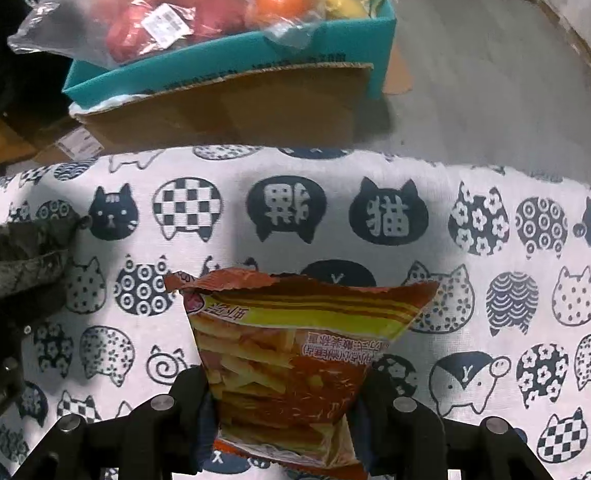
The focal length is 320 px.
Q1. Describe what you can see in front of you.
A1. A snack packet with fries pictured on it is between black gripper jaws, above a white cloth printed with dark cartoon animals. Beyond the cloth is an open teal box holding fruit in clear plastic, next to some brown cardboard. A plain grey surface is visible at the upper right.

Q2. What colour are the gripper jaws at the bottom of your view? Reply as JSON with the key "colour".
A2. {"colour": "black"}

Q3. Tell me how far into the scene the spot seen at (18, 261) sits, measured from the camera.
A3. Approximately 11.5 cm.

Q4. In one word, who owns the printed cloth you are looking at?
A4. Unknown

